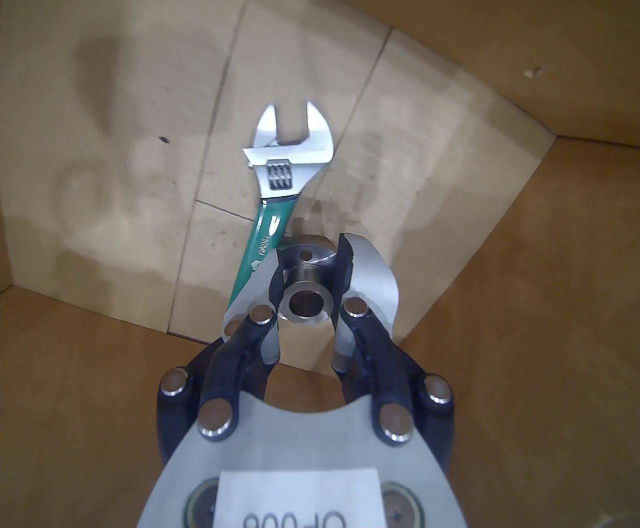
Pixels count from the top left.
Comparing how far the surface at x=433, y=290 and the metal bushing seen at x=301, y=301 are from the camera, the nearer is the metal bushing seen at x=301, y=301.
